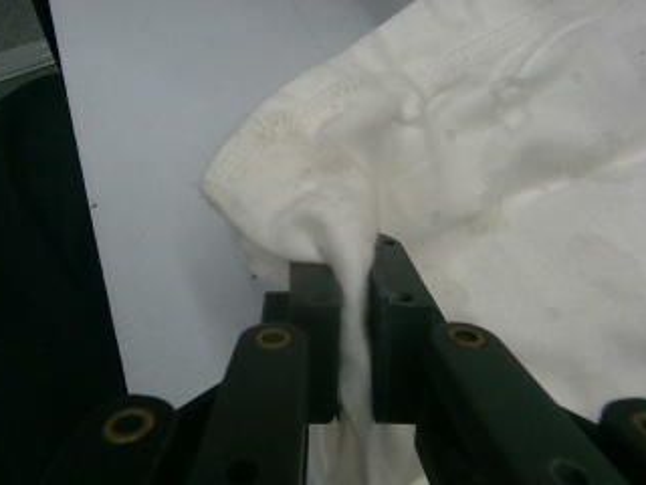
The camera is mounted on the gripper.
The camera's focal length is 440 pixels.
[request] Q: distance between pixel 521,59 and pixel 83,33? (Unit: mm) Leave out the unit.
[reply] 190
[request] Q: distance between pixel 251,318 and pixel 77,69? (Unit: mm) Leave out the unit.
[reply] 141
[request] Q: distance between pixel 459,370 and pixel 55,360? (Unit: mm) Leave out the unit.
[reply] 207
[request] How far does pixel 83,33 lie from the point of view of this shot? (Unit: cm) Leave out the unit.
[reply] 19.6
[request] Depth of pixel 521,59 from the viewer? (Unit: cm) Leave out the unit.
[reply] 16.9
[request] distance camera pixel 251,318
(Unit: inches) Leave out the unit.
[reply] 5.3
